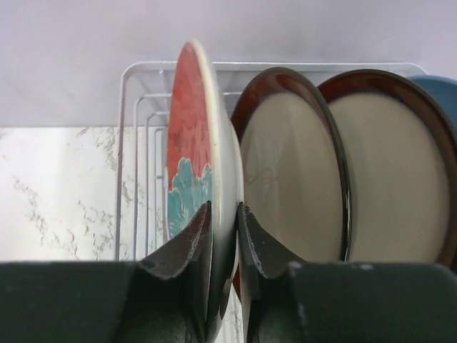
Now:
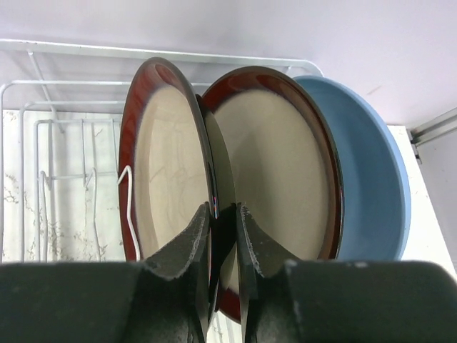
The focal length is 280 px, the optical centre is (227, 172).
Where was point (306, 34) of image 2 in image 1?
[411, 36]
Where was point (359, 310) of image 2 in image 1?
on the gripper
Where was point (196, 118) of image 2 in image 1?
[320, 117]
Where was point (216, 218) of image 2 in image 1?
moved
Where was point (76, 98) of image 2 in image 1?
hidden
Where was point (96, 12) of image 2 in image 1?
[217, 34]
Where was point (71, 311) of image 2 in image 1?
on the gripper
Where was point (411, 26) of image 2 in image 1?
out of view
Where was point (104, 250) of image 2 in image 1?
hidden
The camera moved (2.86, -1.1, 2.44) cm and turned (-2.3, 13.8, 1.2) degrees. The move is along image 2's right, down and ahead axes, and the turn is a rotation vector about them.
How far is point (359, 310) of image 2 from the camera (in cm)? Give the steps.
Match in image 1: it moves with the camera, so can't triangulate
Depth ≈ 3.0 cm
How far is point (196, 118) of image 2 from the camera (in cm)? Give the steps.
Match in image 1: (320, 117)
Lens distortion: small
With the camera's turn undone = (320, 117) rotated by (2.3, -13.8, -1.2) degrees = (249, 107)
Parallax in x = 249 - 196 = 53 px
Pixels from centre = 249 - 227 = 22 px
Depth = (focal length * move right - pixels from centre * move ahead) / parallax = (280 * 2.86 - 22 * 2.44) / 53 = (800.8 - 53.68) / 53 = 747.12 / 53 = 14.1 cm
